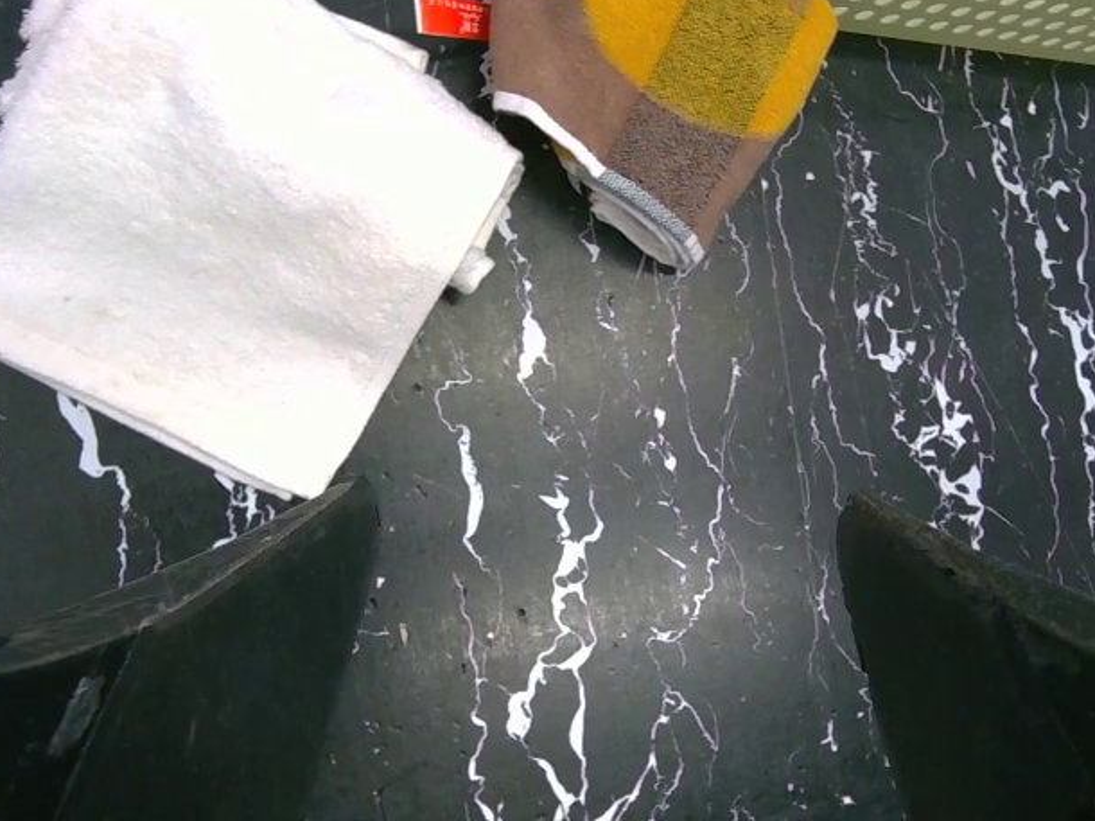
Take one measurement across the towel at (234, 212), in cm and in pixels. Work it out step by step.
Actual size ≈ 16.7 cm
Opposite edges: (1, 97), (427, 308)
Apparent size = √((427 − 1)² + (308 − 97)²) = 475 px
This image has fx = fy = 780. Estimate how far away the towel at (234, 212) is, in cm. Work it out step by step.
Depth = focal length × actual size / apparent size = 780 × 16.7 / 475 = 27.4 cm
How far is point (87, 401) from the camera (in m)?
0.298
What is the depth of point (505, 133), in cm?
34.7
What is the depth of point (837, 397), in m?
0.394
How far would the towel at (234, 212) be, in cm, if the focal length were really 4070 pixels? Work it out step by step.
Depth = focal length × actual size / apparent size = 4070 × 16.7 / 475 = 143.1 cm
